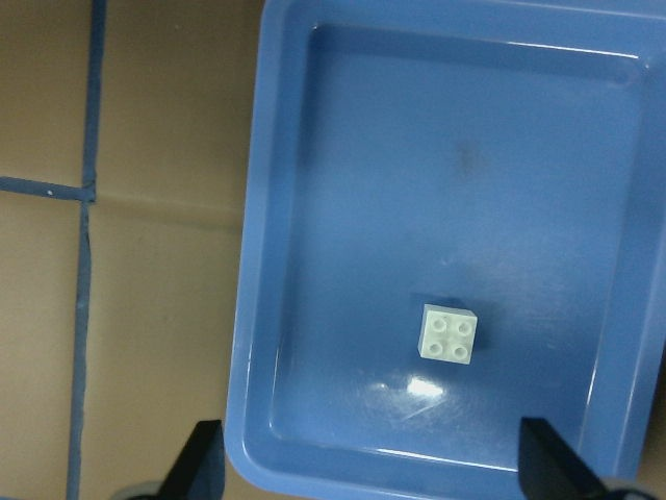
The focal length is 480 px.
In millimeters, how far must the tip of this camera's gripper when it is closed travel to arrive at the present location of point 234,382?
195

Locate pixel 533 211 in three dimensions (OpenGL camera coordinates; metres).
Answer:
(0.141, 0.027, -0.346)

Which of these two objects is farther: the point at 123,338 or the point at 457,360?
the point at 123,338

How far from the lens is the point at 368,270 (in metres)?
0.363

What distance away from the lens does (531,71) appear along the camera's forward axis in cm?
33.3

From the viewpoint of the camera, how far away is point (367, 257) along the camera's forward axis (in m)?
0.362

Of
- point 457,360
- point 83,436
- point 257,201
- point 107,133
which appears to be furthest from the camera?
point 83,436

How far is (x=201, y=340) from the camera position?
38.5 centimetres

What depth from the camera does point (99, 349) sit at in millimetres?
392

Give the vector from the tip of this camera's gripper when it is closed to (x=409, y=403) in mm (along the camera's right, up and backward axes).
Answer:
(44, -60, -210)

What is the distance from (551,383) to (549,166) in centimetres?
16.1

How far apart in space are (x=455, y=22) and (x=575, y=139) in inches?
4.60

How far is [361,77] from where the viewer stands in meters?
0.347

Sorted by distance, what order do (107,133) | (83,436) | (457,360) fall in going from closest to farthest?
(457,360), (107,133), (83,436)

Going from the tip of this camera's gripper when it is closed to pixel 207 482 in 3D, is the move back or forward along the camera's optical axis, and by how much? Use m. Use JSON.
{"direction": "back", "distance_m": 0.032}

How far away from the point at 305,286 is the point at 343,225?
0.182 feet

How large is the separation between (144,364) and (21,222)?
14.7 cm

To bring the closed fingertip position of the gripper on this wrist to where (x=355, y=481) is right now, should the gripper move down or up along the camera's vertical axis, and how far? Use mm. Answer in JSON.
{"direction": "down", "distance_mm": 102}

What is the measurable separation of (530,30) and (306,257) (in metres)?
0.217

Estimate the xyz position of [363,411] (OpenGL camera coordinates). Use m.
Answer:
(0.020, -0.127, -0.374)

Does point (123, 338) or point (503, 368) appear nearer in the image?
point (503, 368)

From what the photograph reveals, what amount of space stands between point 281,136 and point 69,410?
290 mm

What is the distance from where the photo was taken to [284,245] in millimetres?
343

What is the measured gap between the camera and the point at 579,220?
344mm

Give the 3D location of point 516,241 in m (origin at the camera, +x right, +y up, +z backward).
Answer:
(0.130, 0.006, -0.349)

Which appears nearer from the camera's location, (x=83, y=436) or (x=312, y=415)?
(x=312, y=415)

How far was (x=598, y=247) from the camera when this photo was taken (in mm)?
345
